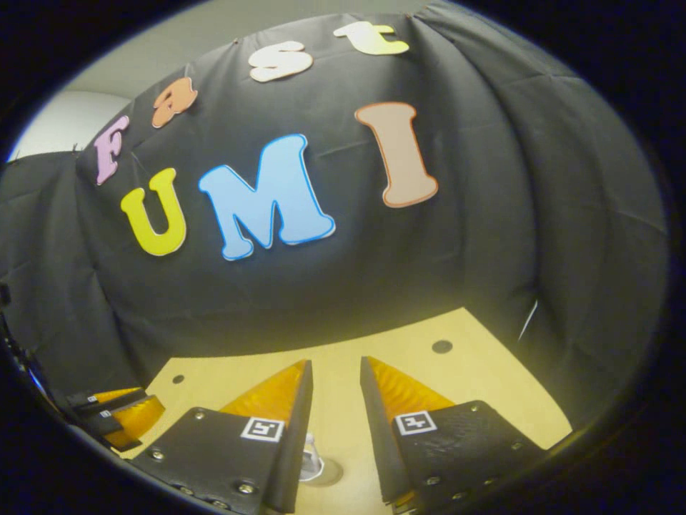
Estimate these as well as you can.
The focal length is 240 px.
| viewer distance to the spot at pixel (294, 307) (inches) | 26.2 |
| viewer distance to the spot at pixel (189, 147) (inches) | 20.4 |
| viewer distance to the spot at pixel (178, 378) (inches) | 23.1 |
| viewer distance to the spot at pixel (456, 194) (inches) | 22.7 |
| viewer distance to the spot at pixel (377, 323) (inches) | 27.6 |
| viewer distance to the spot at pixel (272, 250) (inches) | 23.9 |
